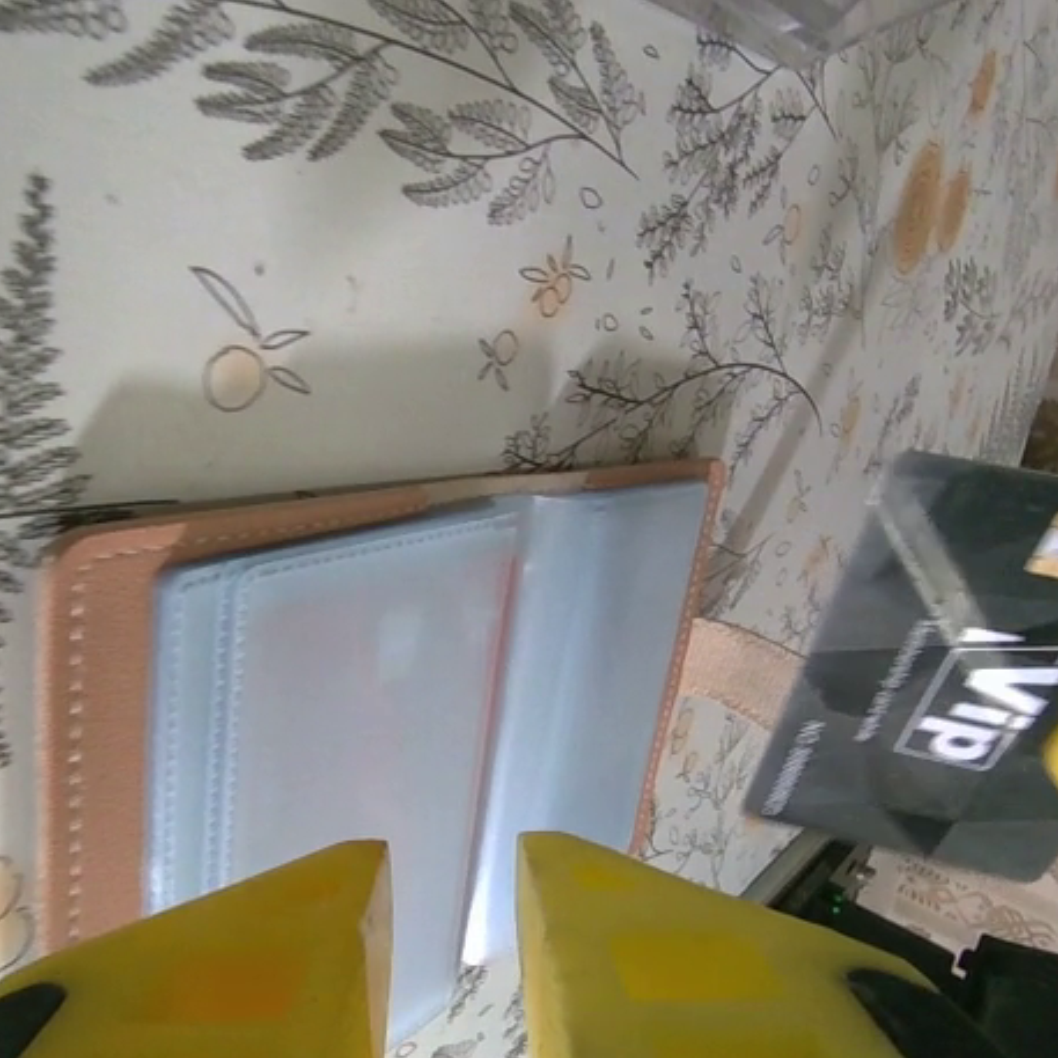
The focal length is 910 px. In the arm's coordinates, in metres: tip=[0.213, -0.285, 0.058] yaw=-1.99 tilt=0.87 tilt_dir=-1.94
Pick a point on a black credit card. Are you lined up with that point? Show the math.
Black credit card: pixel (1003, 593)
Going straight down, the gripper lands at: (250, 756)
Gap right in the picture ~ 0.086 m
Gap up in the picture ~ 0.010 m
Picture right, in the arm's axes = (cos(yaw), sin(yaw)) = (cos(-1.99), sin(-1.99)) = (-0.407, -0.913)
Picture up, in the arm's axes = (-sin(yaw), cos(yaw)) = (0.913, -0.407)
Move = gap right * picture right + gap up * picture up = 0.086 * (-0.407, -0.913) + 0.010 * (0.913, -0.407) = (-0.026, -0.083) m
New position = tip + move = (0.213, -0.285) + (-0.026, -0.083) = (0.187, -0.368) m
Distance to move = sqrt((-0.026)**2 + (-0.083)**2) = 0.087 m
Lined up (within 0.02 m)? 0.087 >= 0.02, so no
